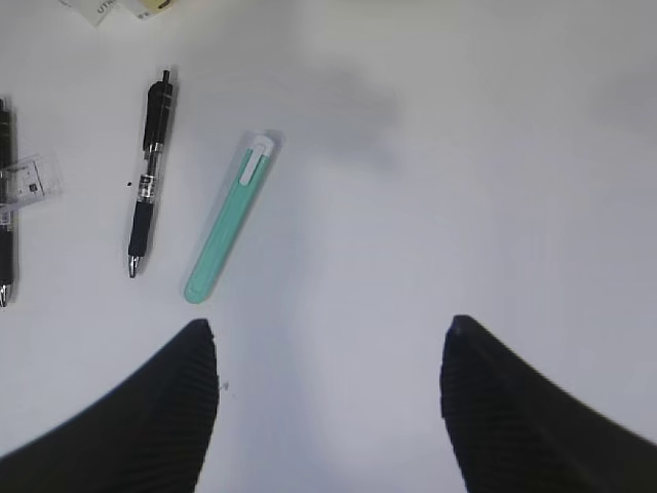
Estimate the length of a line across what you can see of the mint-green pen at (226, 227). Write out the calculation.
True span ~ 12.8 cm
Edges: (193, 303), (267, 136)
Span in pixels = sqrt((267 - 193)**2 + (303 - 136)**2) = 183 px
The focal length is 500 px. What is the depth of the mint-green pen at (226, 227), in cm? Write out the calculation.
Distance = focal length * true span / span in pixels = 500 * 12.8 / 183 = 35.0 cm
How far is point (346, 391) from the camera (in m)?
0.358
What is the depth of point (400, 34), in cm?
35.3
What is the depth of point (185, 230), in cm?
36.2
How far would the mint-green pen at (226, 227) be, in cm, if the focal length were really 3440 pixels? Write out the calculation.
Distance = focal length * true span / span in pixels = 3440 * 12.8 / 183 = 240.6 cm
